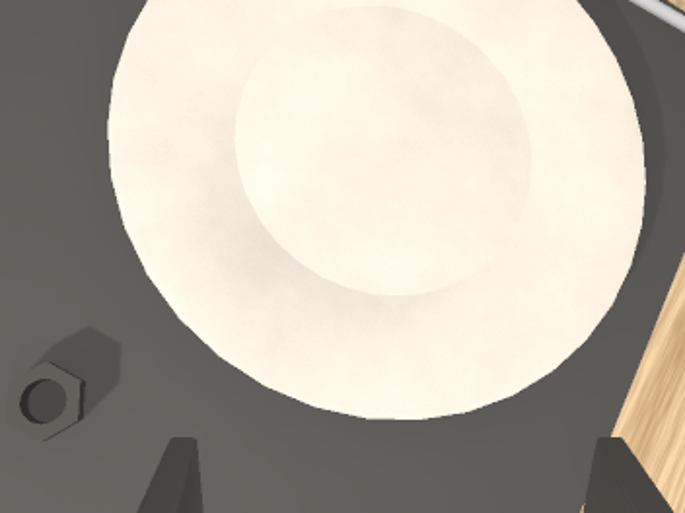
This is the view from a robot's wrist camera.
<question>I'd like the distance from the camera to the nut at (x=28, y=383). A rough figure will do.</question>
<answer>0.27 m</answer>
<question>Which is further into the scene, the spot at pixel (x=187, y=319) or the plate at (x=376, y=156)?</question>
<answer>The plate at (x=376, y=156)</answer>
<question>depth from camera for the spot at pixel (x=96, y=142)
A rough figure will do.</question>
<answer>0.31 m</answer>
<question>Estimate how far from the lens the spot at pixel (x=466, y=100) is. A rough figure will do.</question>
<answer>0.34 m</answer>
<question>The spot at pixel (x=524, y=59) — depth? A rough figure will do.</question>
<answer>0.35 m</answer>
